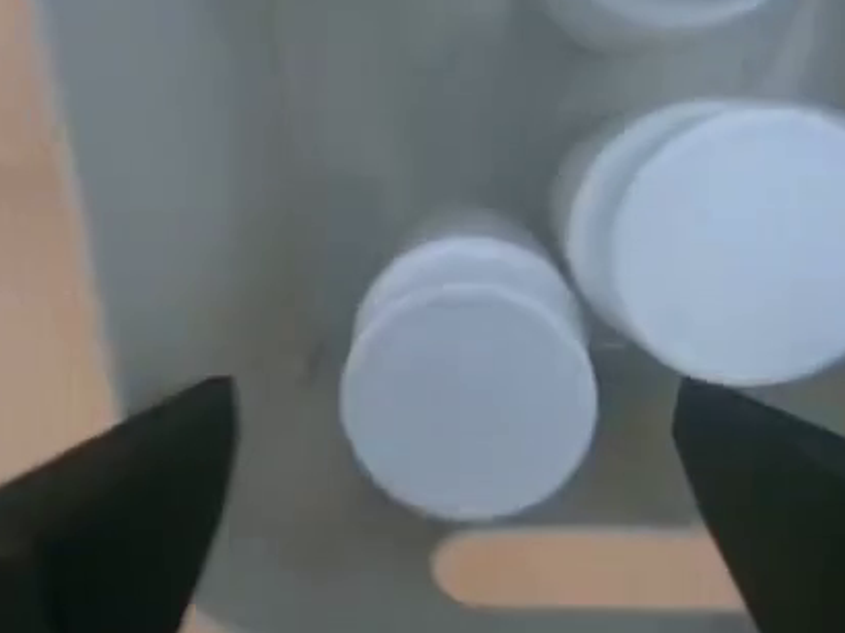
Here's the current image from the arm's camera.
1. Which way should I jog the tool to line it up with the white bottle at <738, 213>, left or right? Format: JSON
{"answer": "right"}
